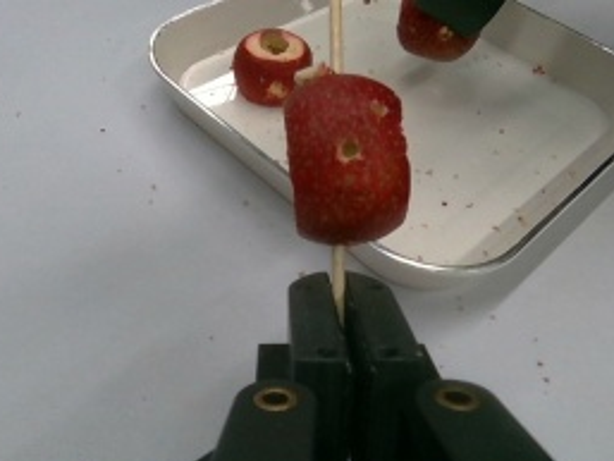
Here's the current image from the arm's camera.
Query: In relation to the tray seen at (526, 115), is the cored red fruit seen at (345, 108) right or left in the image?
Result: left
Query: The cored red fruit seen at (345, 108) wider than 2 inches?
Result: no
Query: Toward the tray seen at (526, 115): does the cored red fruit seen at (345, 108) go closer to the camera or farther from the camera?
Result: farther
